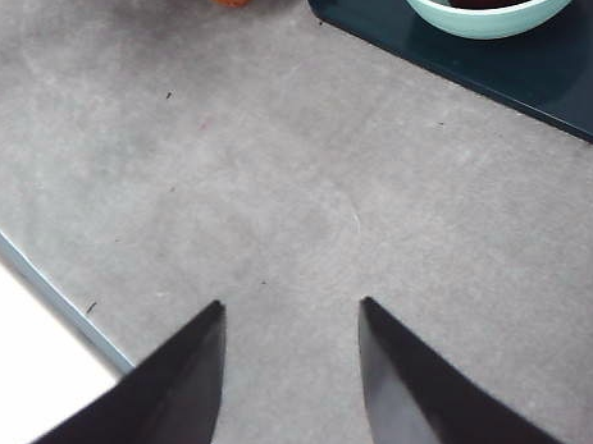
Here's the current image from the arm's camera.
Q: vertical gripper-frame offset to the tray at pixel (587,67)?
A: 0.012 m up
Q: Tell me whether the jaws would still fall short of the tray once pushed 0.5 m along their axis.
A: no
Q: What 3D move, in the hand's own frame, puts the fingertips on the pale green bowl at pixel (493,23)?
A: 0.108 m to the right; 0.038 m up; 0.212 m forward
Q: I need to line up with the tray. How far sideways?
A: 0.170 m to the right
